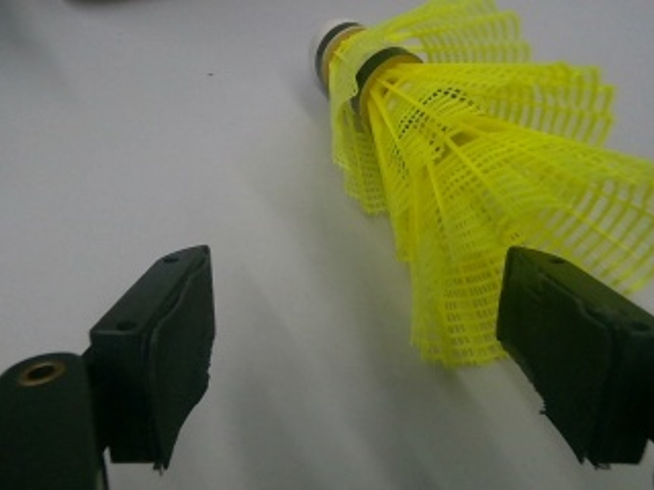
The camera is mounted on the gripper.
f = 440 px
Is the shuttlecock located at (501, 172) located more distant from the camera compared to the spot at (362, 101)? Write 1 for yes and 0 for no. 0
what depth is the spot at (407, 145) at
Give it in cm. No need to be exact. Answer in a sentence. The camera sees the spot at (407, 145) at a depth of 10 cm.
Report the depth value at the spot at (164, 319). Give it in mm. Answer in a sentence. Seen from the camera, the spot at (164, 319) lies at a depth of 70 mm.
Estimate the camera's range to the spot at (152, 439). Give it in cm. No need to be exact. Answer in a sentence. The camera is separated from the spot at (152, 439) by 7 cm.
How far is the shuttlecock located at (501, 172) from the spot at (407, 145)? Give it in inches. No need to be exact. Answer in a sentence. The estimated distance from the spot at (407, 145) to the shuttlecock located at (501, 172) is 1 in.
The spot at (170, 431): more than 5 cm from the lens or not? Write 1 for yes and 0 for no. 1
